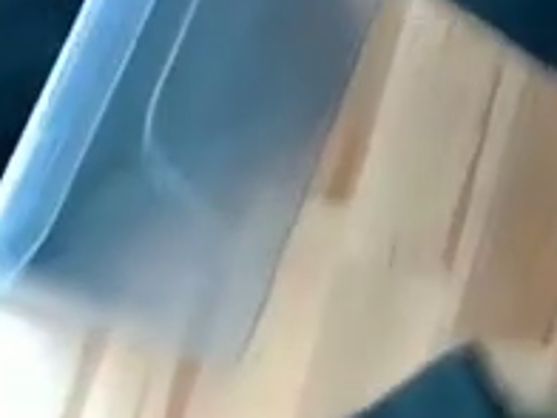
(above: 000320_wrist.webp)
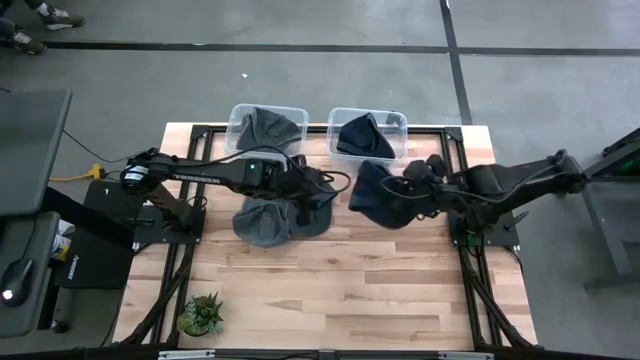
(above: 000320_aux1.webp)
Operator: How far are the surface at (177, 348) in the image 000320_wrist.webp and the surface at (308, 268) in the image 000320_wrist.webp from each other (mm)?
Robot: Approx. 58 mm
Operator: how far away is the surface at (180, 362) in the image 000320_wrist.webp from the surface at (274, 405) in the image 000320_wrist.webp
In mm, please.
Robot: Approx. 46 mm
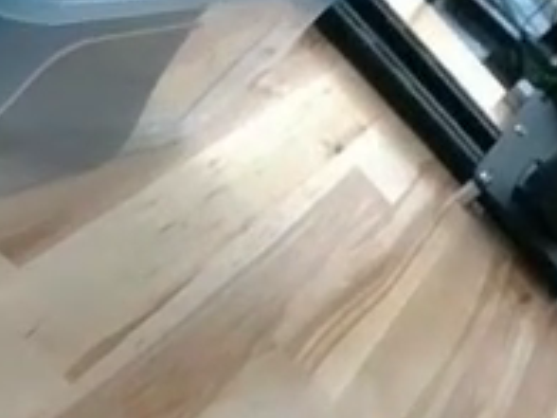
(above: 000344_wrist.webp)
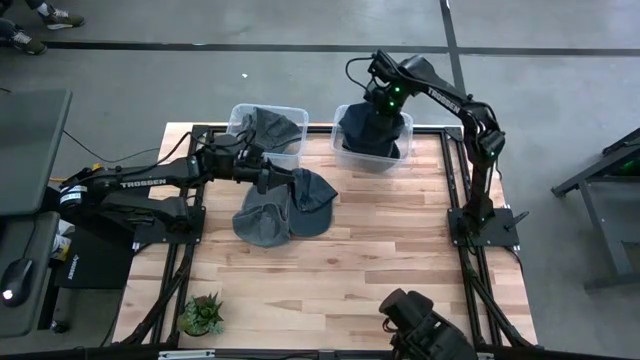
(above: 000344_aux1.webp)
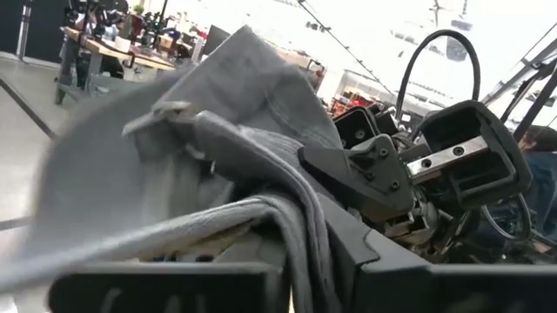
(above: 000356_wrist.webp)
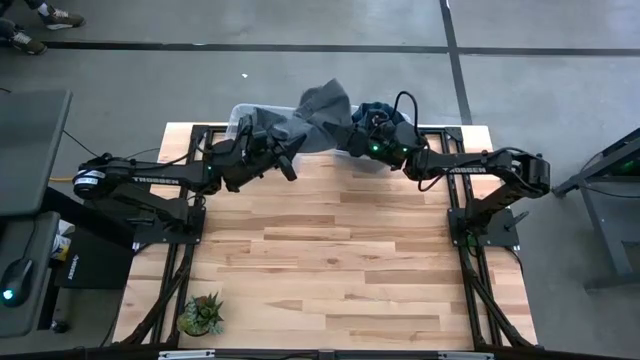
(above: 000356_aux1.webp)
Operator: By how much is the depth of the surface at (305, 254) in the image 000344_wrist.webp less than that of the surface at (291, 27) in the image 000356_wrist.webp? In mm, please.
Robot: 4360 mm
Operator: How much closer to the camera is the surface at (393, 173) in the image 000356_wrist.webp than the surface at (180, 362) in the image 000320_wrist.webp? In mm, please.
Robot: 189 mm
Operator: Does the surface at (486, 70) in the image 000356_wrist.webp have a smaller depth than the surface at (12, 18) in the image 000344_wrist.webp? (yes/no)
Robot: No
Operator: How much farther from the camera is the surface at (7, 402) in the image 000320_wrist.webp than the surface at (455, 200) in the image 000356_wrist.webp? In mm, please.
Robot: 208 mm
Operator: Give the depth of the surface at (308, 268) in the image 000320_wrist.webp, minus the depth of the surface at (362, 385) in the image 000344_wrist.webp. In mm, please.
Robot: -104 mm
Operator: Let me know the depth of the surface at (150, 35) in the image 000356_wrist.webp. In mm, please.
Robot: Approx. 3639 mm
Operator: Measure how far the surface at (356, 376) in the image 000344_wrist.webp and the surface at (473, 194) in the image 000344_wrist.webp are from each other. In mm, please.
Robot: Approx. 229 mm
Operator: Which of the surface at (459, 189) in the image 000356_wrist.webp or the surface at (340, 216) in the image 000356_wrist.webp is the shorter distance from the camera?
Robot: The surface at (340, 216) in the image 000356_wrist.webp
